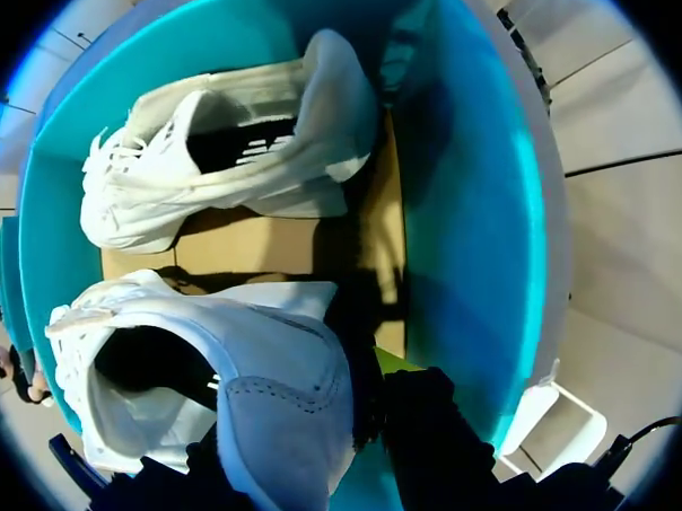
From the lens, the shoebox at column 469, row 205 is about 3.5 in away.
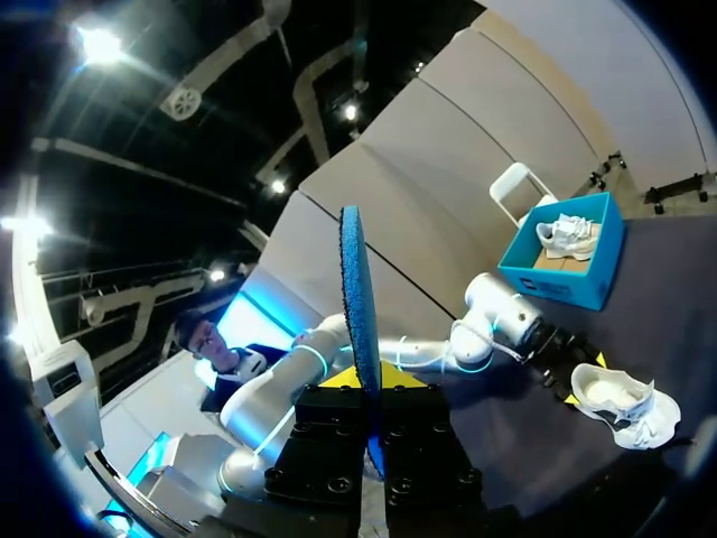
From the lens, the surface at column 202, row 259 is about 153.2 in away.
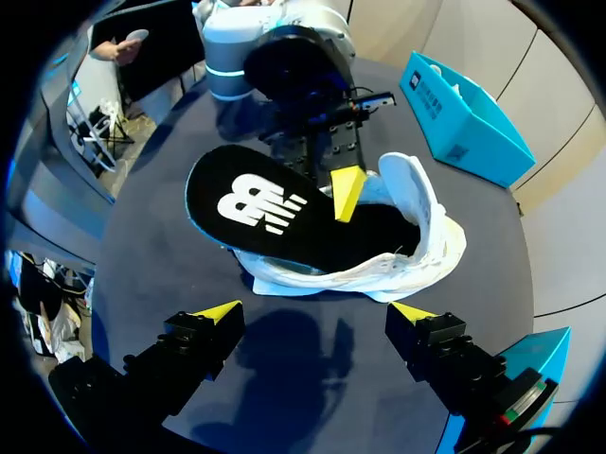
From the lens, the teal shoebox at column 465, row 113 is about 9.0 in away.
